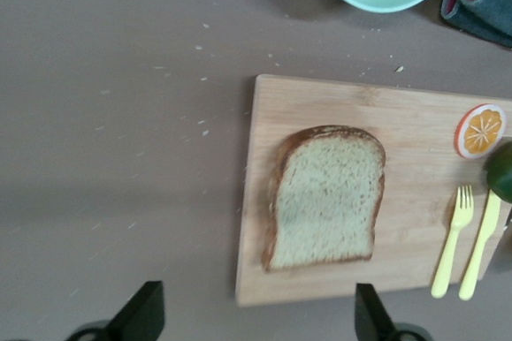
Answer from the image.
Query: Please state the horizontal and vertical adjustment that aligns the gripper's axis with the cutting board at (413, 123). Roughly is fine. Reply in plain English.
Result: Needs 5 inches right and 3 inches up to point at the cutting board.
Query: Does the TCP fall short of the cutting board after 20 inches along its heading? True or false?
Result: False
